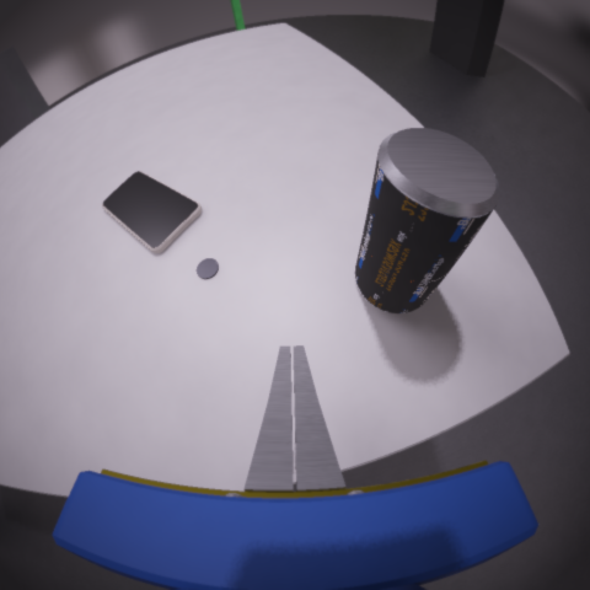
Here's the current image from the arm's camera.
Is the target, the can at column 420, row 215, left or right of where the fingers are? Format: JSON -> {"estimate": "right"}
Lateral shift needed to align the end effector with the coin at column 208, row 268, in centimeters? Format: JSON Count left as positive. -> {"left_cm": 7.1}
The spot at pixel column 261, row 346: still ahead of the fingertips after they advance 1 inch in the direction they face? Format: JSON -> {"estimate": true}
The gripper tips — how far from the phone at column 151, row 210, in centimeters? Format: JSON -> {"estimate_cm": 22.6}
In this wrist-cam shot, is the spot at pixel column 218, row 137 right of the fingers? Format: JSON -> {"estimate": false}
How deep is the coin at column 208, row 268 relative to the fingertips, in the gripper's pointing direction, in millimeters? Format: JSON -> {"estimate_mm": 106}
